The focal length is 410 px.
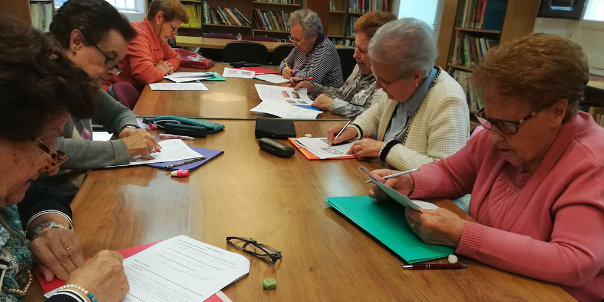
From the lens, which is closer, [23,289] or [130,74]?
[23,289]

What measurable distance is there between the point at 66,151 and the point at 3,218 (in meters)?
0.57

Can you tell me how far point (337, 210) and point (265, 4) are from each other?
19.1ft

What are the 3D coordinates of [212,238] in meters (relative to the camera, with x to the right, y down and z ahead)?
(-0.23, 0.22, 1.05)

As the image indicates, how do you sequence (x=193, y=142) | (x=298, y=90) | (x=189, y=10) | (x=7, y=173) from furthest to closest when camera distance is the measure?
(x=189, y=10), (x=298, y=90), (x=193, y=142), (x=7, y=173)

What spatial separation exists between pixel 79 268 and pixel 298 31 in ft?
9.87

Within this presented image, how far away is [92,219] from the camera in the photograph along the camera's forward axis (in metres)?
1.10

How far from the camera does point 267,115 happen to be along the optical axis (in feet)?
7.62

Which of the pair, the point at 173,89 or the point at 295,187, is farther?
the point at 173,89

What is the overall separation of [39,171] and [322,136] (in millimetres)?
1338

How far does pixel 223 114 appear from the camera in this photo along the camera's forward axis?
88.7 inches

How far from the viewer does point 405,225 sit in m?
1.17

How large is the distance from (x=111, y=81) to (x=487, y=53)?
8.63 feet

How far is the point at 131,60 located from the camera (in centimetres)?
296

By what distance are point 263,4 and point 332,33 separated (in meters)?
1.18

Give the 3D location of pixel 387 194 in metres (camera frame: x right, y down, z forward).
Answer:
(0.26, 0.13, 1.27)

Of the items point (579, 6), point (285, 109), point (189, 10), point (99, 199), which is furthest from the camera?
point (189, 10)

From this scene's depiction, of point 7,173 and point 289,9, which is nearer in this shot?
point 7,173

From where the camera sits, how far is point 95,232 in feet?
3.42

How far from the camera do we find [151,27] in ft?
10.8

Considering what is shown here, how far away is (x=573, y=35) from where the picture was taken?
3.66 m

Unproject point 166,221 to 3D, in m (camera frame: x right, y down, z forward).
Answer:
(-0.37, 0.19, 1.12)

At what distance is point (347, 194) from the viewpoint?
1.37m
